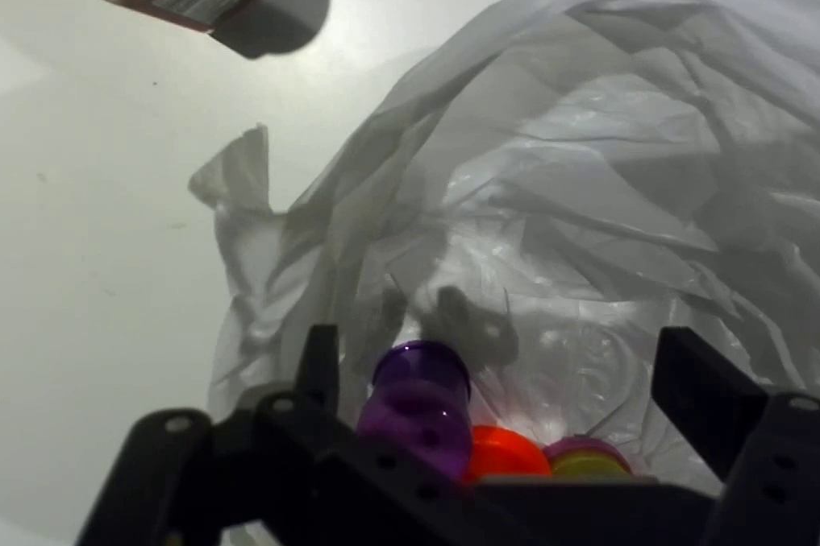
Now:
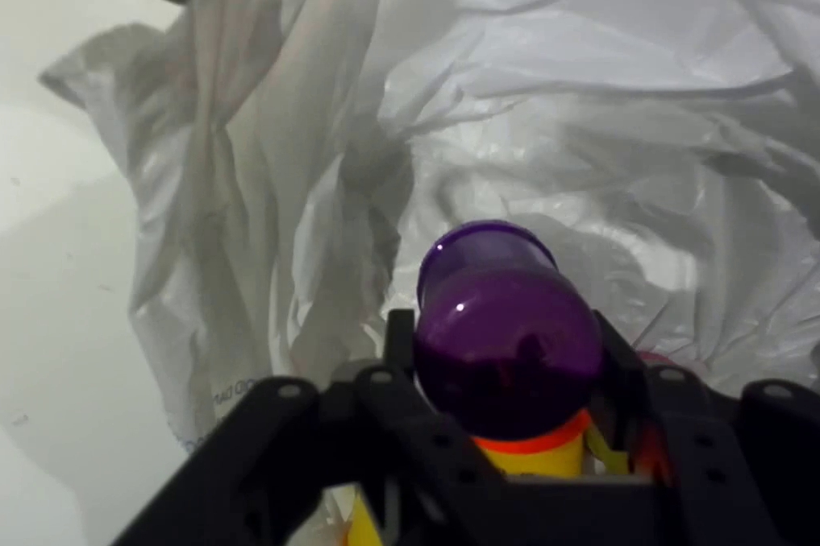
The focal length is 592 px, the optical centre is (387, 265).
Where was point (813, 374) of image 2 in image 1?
hidden
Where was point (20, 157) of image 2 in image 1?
[56, 157]
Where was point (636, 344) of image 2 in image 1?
[592, 431]
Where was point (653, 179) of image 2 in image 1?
[635, 300]
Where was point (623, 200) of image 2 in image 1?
[606, 312]
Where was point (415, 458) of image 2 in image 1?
on the gripper
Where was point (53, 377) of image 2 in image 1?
[40, 365]
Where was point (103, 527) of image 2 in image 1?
[58, 513]
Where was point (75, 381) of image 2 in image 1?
[62, 373]
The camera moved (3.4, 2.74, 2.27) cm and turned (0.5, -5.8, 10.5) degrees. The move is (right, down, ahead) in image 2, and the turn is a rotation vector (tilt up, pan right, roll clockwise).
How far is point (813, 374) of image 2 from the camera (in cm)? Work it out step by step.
Match in image 1: hidden, so can't triangulate
Estimated depth ≈ 23.3 cm
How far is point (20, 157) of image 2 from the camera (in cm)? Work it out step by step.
Match in image 1: (56, 157)
Lens distortion: small
With the camera's turn undone = (56, 157) rotated by (-0.5, 5.8, -10.5) degrees = (118, 221)
Disparity in x = 118 - 20 = 98 px
Pixels from centre = 118 - 387 = -269 px
Depth = (focal length * move right - pixels from centre * move ahead) / disparity = (592 * 3.4 - (-269) * 2.27) / 98 = (2012.8 - (-610.63)) / 98 = 2623.43 / 98 = 26.8 cm
